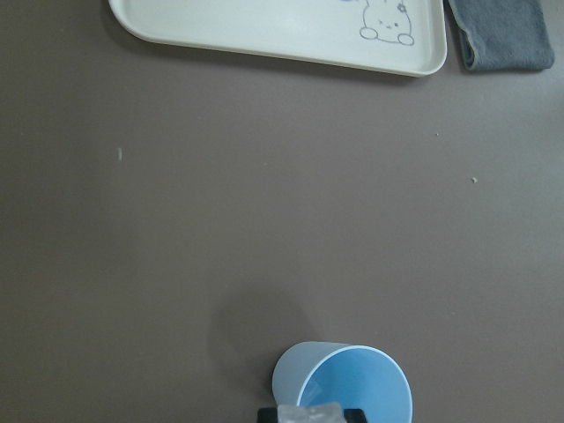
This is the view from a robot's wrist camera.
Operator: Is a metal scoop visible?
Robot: nope
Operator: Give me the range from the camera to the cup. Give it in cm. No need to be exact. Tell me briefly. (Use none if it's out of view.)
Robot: Seen from the camera, the cup lies at a depth of 29 centimeters.
